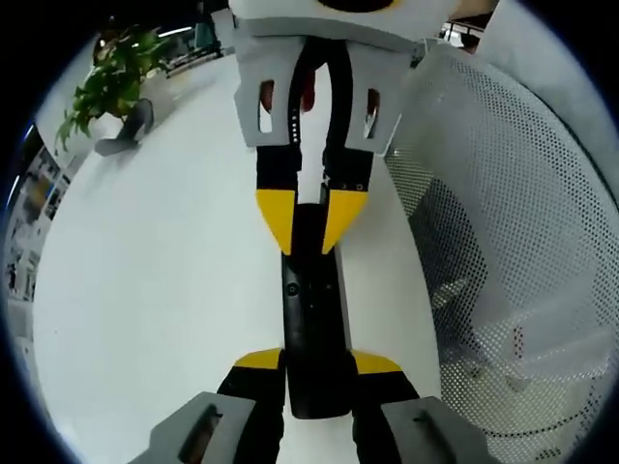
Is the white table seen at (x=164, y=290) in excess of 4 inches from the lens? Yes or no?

Yes.

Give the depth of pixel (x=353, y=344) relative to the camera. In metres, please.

About 0.127 metres.

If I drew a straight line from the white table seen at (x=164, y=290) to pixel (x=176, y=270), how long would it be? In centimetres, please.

About 2.2 centimetres.

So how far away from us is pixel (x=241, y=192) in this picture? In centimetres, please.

About 18.4 centimetres.

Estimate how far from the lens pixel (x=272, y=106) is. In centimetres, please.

About 7.5 centimetres.

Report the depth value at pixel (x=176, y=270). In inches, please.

About 5.9 inches.

